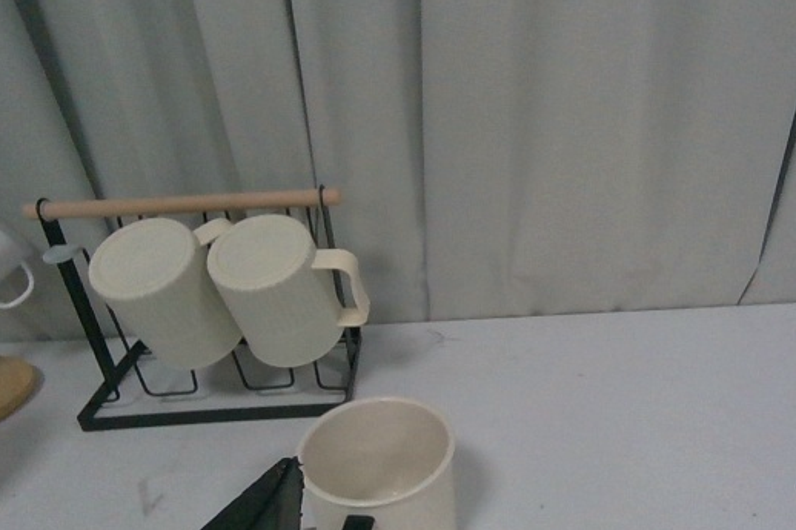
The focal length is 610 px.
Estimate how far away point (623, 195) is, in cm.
56.5
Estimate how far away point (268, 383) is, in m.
0.545
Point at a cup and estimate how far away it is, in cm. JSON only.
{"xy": [375, 458], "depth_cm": 42.7}
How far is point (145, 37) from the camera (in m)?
0.465
